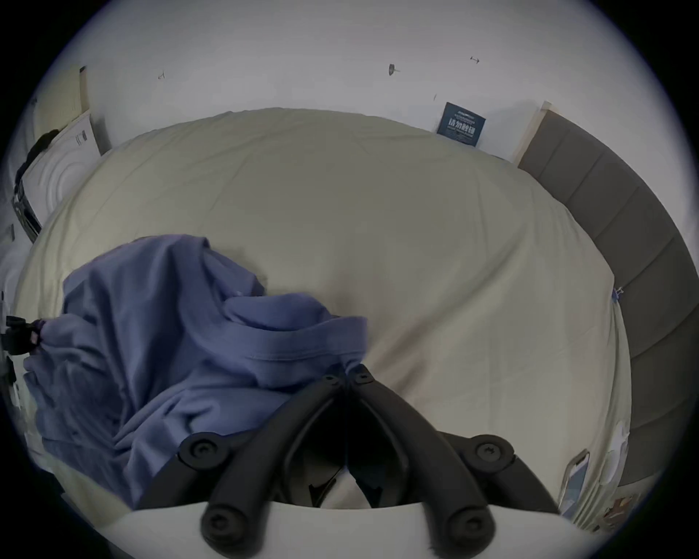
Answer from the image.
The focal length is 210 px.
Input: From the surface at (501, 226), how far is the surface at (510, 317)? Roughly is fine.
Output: 6 inches.
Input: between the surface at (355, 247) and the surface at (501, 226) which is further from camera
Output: The surface at (501, 226).
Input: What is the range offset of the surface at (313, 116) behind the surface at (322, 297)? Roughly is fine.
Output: 11 inches.
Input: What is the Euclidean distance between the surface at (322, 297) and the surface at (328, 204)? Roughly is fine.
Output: 4 inches.
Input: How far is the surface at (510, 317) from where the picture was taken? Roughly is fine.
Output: 6 inches.
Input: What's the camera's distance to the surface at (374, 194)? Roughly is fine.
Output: 9 inches.
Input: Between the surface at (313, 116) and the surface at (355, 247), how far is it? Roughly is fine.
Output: 19 inches.
